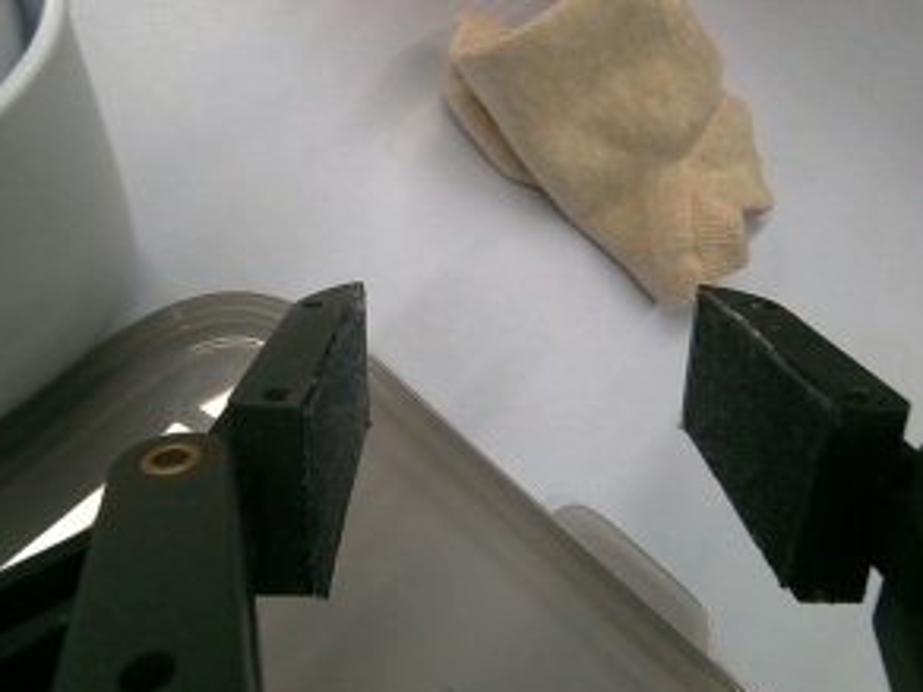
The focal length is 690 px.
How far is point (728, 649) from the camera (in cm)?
15.2
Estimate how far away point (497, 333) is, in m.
0.174
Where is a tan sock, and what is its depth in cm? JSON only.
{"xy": [599, 115], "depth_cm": 17.2}
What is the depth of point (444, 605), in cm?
14.1
